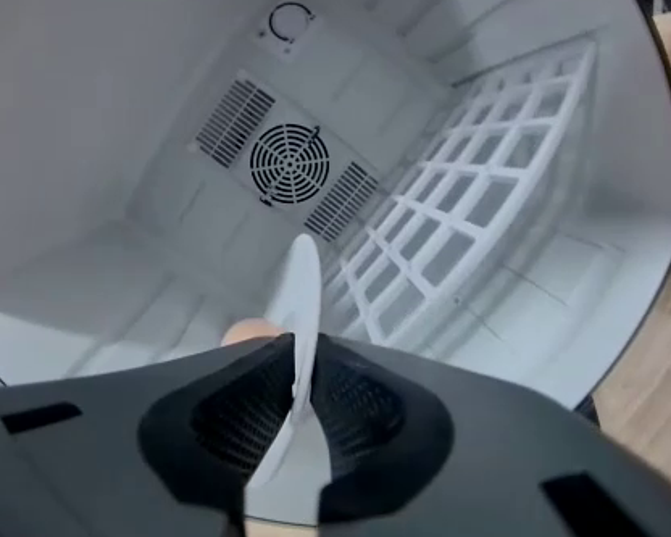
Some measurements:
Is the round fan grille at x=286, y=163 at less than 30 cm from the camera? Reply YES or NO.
YES.

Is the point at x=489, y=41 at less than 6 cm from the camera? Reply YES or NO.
NO.

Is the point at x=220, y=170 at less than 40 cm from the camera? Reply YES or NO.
YES.

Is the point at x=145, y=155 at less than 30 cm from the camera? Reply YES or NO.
YES.

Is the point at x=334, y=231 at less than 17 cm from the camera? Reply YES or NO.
NO.

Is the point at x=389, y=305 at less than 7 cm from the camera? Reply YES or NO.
NO.

